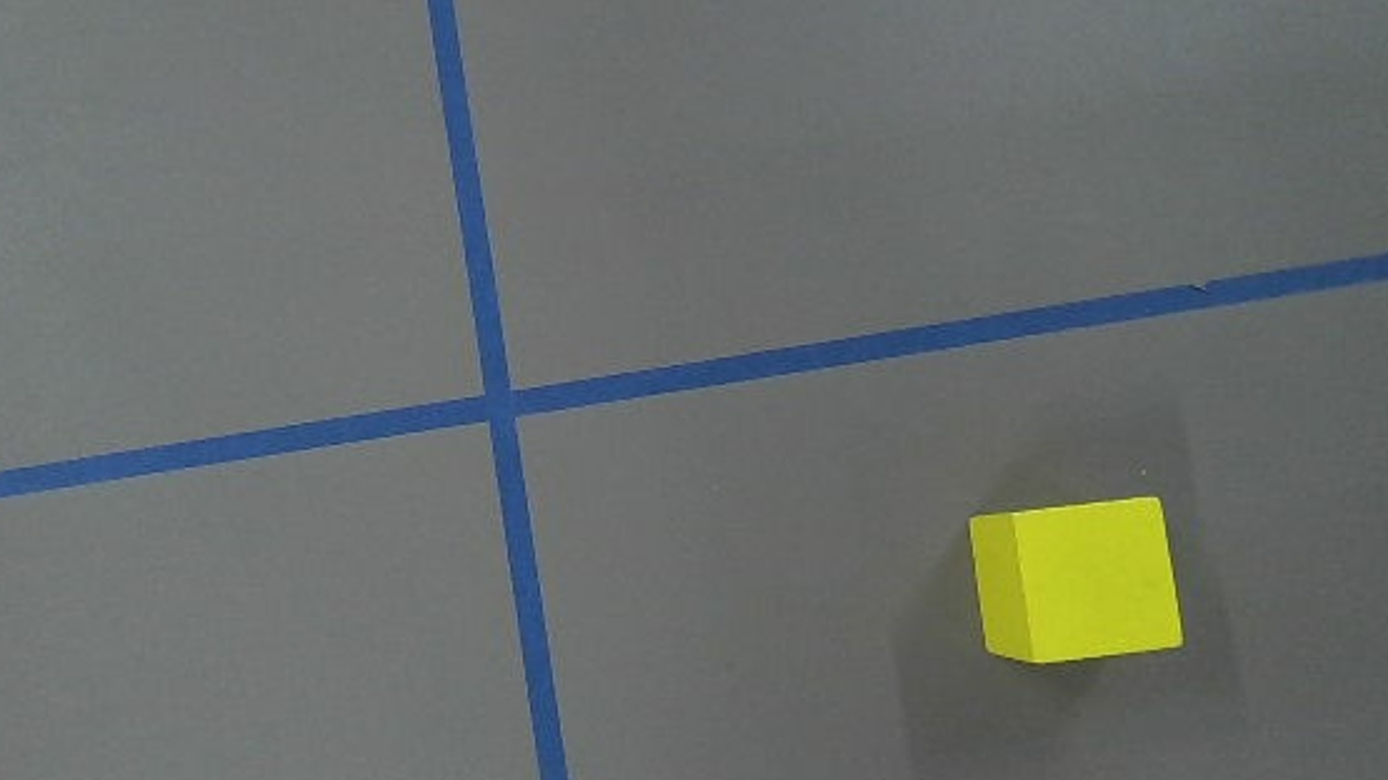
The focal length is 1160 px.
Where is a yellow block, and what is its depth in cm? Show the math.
Location: (1074, 578)
Edges: (977, 593), (1171, 570)
Span in pixels = sqrt((1171 - 977)**2 + (593 - 570)**2) = 195 px
Physical span ~ 6.5 cm
Depth = focal length * physical span / span in pixels = 1160 * 6.5 / 195 = 38.7 cm
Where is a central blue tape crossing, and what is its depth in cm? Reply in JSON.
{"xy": [446, 56], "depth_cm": 44.8}
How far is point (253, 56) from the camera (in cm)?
44.9
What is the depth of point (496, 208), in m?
0.442
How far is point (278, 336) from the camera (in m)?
0.438
